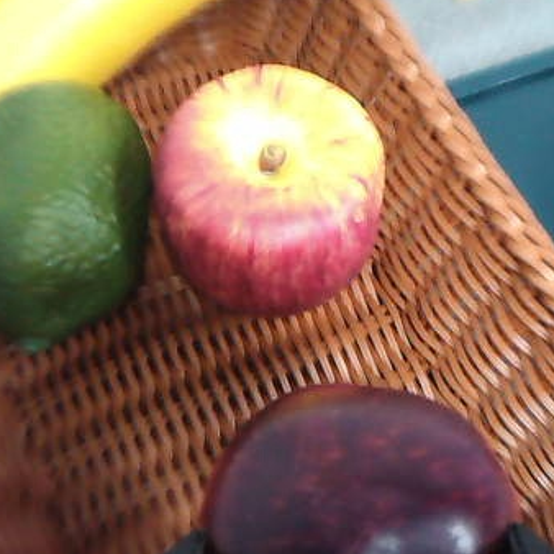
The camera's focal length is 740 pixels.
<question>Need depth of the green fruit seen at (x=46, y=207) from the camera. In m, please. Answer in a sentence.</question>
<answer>The camera sees the green fruit seen at (x=46, y=207) at a depth of 0.209 m.</answer>
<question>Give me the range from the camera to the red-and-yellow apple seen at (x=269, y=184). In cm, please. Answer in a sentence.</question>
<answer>From where the picture was taken, the red-and-yellow apple seen at (x=269, y=184) is about 20.7 cm away.</answer>
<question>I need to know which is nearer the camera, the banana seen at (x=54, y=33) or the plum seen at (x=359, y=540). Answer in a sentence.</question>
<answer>Of the banana seen at (x=54, y=33) and the plum seen at (x=359, y=540), nearest the camera position is the plum.</answer>
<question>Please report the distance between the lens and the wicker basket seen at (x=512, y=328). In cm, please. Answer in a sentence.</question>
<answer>Measured from the camera, the wicker basket seen at (x=512, y=328) is 23.0 cm away.</answer>
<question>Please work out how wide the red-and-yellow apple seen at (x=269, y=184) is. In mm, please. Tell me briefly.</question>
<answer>The red-and-yellow apple seen at (x=269, y=184) is roughly 64 mm across.</answer>
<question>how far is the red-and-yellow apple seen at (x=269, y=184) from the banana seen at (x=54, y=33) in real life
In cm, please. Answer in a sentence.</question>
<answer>The Euclidean distance from the banana seen at (x=54, y=33) to the red-and-yellow apple seen at (x=269, y=184) measures 9.1 cm.</answer>
